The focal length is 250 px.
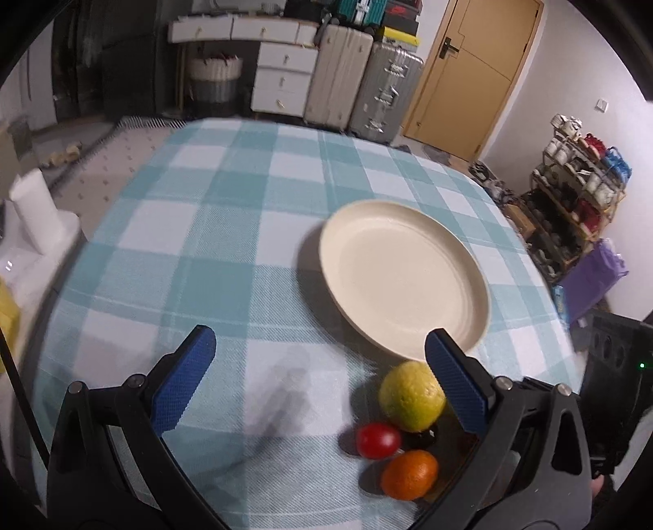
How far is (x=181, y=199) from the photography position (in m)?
0.291

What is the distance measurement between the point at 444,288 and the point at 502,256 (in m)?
0.222

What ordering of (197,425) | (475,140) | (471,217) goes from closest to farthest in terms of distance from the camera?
(197,425)
(471,217)
(475,140)

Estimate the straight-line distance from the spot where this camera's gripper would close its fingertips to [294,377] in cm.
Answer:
9.3

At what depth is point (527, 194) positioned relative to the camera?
1.518 meters

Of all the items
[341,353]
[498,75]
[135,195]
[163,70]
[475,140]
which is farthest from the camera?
[475,140]

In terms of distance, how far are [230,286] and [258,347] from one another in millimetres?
68

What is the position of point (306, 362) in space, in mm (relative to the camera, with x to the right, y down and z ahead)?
(-12, 92, 203)

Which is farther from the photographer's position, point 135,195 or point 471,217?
point 471,217

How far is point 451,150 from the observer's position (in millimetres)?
2347

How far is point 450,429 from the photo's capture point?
176 millimetres

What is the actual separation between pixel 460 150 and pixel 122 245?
301.4cm

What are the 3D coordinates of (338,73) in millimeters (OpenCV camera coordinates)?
(113, -1162, 1294)

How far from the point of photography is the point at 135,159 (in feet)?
3.685

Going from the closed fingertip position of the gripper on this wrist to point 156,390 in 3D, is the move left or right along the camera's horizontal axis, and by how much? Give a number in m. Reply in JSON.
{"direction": "left", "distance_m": 0.054}

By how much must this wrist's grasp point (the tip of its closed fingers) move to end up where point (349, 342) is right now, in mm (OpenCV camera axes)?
(27, 46, 94)

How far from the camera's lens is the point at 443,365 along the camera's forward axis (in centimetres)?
8.8

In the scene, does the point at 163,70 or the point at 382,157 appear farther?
the point at 163,70

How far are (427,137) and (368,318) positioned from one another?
2.619m

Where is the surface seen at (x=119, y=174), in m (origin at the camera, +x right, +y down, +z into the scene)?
(-1.125, -0.456, 1.019)

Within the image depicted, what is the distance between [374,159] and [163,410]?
1.745ft

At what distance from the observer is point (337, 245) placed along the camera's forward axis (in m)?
0.286

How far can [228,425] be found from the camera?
0.495ft

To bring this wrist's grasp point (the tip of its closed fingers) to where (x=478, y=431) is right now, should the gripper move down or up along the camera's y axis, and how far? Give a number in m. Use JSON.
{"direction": "down", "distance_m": 0.023}

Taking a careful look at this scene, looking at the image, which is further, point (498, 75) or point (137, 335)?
point (498, 75)

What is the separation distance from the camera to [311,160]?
1.395 ft

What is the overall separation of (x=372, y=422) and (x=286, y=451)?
7.6 cm
